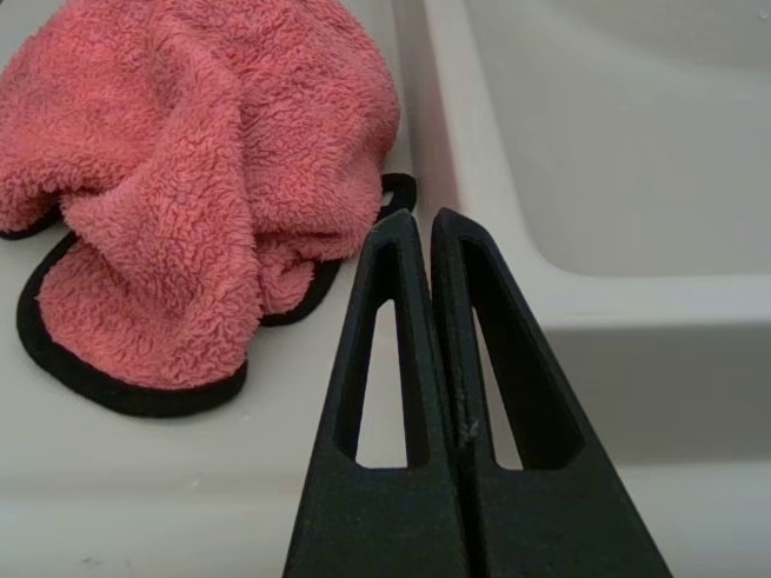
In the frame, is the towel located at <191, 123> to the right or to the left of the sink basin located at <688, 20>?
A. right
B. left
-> B
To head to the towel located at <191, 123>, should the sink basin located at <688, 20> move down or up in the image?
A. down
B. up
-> A
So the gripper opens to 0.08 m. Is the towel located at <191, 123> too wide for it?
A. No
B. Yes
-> B
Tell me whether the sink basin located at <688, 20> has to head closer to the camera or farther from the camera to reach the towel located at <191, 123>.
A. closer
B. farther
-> A
